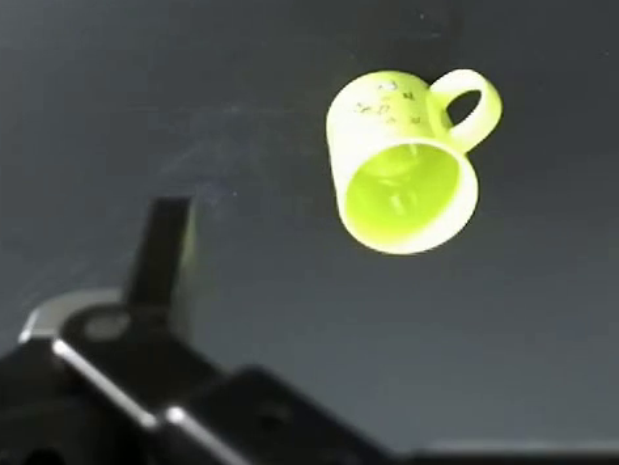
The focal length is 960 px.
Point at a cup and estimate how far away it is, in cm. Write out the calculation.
Position in the image: (368, 129)
Opposite edges: (413, 73), (416, 252)
Size in pixels = sqrt((416 - 413)^2 + (252 - 73)^2) = 179 px
Real size ≈ 12.2 cm
Depth = focal length * real size / size in pixels = 960 * 12.2 / 179 = 65.4 cm
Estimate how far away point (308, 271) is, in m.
0.758
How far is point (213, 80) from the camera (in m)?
0.667
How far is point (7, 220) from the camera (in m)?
0.719
